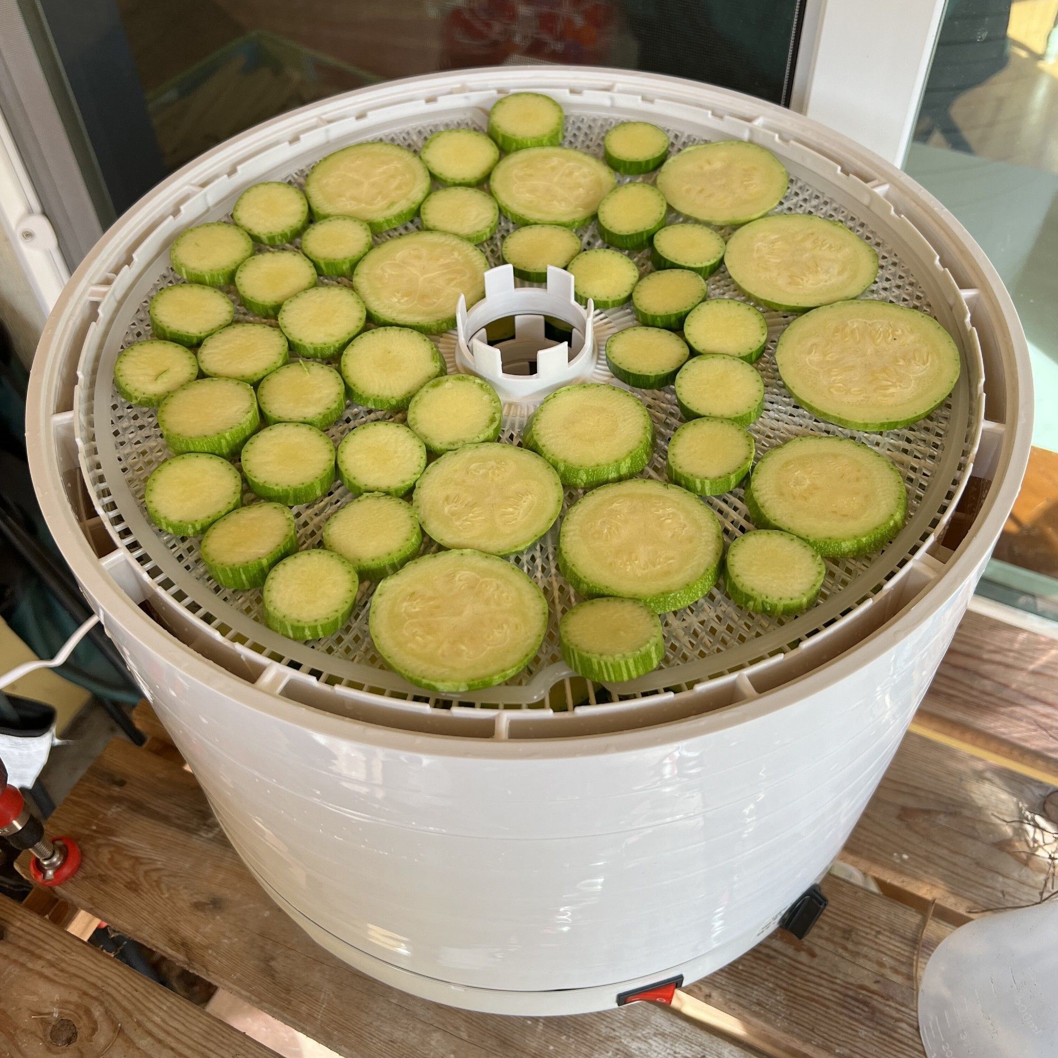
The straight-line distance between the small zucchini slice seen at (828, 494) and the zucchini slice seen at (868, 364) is 0.064 metres.
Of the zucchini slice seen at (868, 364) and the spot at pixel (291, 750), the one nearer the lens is the spot at pixel (291, 750).
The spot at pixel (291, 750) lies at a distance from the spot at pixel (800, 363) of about 0.242 metres.
